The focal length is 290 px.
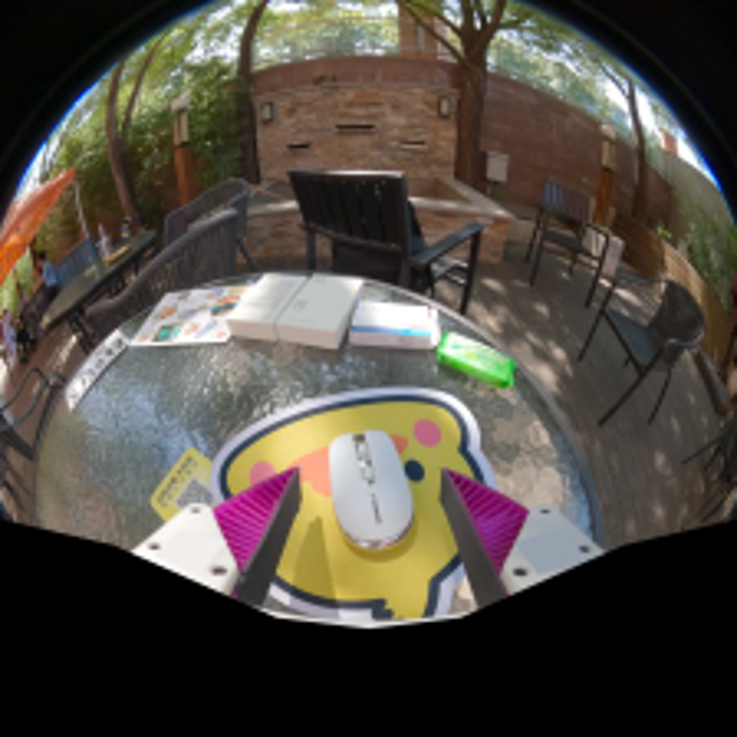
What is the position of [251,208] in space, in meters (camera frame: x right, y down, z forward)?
(-0.931, -1.260, 1.896)

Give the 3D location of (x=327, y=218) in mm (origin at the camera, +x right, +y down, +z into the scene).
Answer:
(-137, -489, 852)

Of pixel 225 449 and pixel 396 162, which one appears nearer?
pixel 225 449

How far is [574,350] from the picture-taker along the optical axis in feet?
4.611

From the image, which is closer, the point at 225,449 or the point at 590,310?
the point at 225,449

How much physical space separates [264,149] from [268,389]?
13.099 feet

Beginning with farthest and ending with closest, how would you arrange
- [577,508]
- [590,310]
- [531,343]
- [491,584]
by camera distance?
[590,310], [531,343], [577,508], [491,584]

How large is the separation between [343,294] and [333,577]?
0.320m

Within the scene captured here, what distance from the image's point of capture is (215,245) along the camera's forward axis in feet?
2.187

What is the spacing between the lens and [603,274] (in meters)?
2.258

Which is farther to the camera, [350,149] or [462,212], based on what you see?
[350,149]

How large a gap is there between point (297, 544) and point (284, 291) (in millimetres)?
311

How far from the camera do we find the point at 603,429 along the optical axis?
40.15 inches

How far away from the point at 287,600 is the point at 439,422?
20.4 cm

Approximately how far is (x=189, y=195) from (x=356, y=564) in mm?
3593

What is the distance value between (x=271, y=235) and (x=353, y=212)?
1.543 meters

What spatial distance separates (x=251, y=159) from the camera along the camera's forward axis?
2.721 metres

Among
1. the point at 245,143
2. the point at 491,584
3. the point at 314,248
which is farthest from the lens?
the point at 245,143

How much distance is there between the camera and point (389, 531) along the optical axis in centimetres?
16.9

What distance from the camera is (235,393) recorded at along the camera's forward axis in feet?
0.931

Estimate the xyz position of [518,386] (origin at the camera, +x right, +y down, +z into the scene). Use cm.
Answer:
(16.6, 2.1, 29.0)

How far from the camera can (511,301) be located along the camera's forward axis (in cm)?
173.0

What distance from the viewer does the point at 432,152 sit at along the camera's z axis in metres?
2.868
